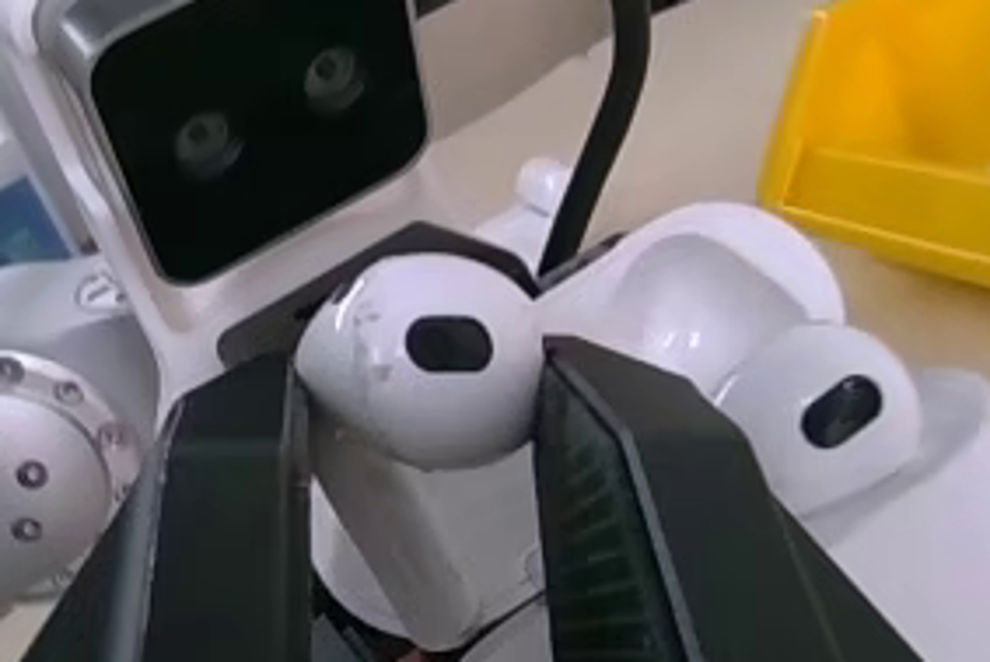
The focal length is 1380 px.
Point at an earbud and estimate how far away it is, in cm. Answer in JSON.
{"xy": [421, 355], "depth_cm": 9.6}
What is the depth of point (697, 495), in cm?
7.3
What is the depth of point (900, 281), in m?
0.415
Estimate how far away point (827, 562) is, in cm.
7.0
